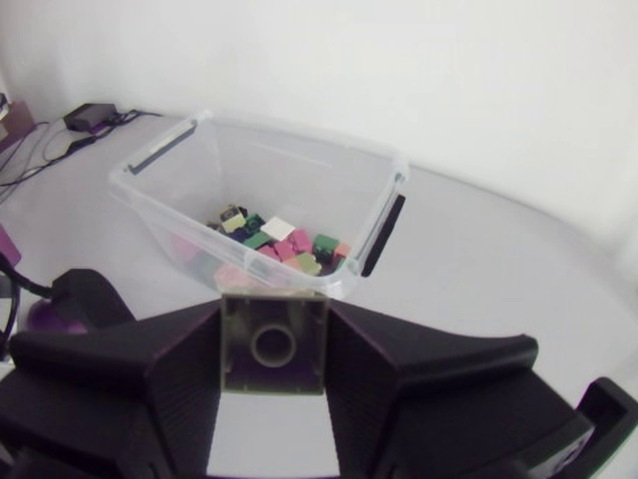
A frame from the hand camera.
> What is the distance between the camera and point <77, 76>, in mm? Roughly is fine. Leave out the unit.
765
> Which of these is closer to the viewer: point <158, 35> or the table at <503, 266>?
table at <503, 266>
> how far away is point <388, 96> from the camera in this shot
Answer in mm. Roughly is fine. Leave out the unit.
507
